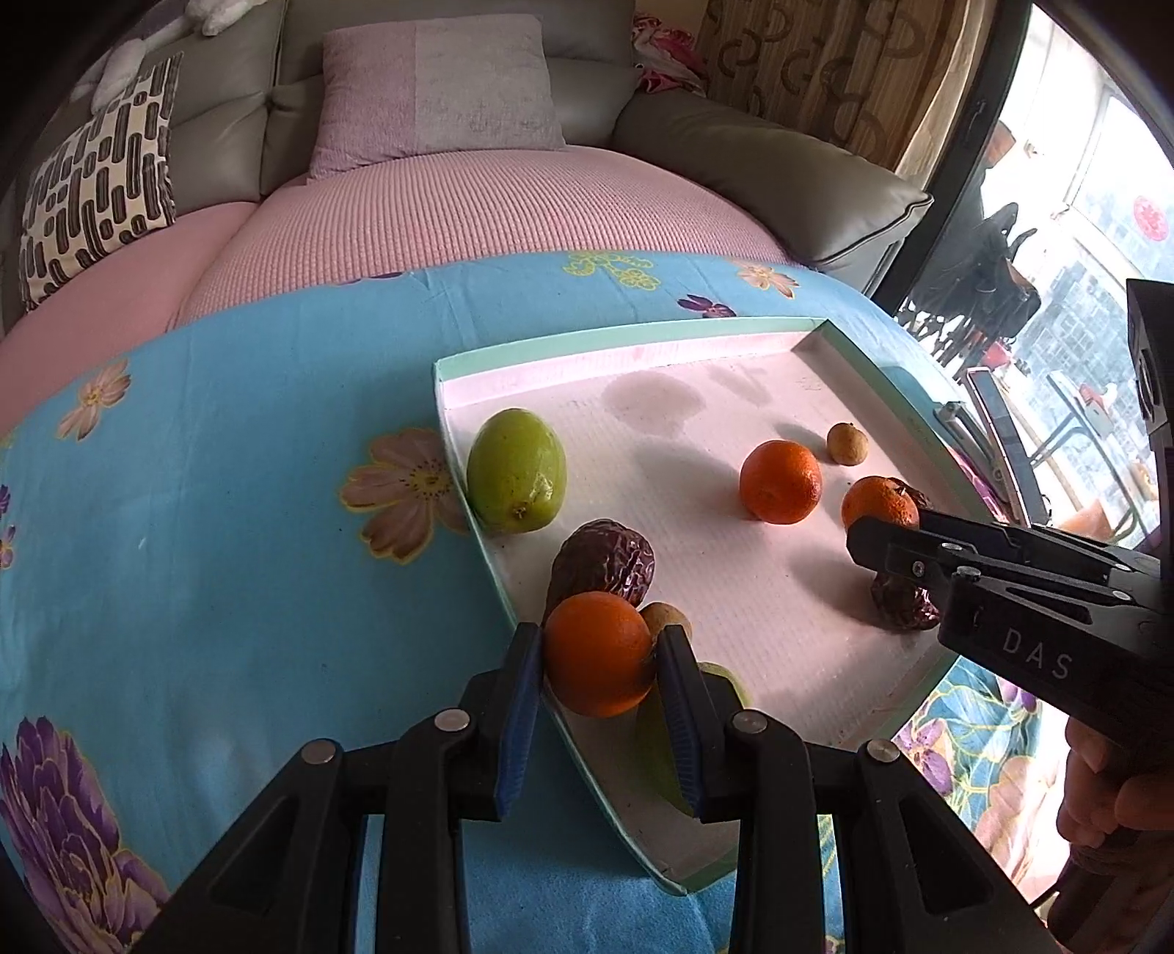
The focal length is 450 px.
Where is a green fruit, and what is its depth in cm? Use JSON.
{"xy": [515, 475], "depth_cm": 15.6}
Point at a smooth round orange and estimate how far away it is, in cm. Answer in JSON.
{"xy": [596, 643], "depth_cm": 11.2}
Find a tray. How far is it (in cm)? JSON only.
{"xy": [658, 412], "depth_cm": 23.5}
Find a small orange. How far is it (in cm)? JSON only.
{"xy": [882, 498], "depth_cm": 15.0}
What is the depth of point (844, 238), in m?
0.462
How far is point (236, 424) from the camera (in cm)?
18.4
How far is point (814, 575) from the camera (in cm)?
19.6
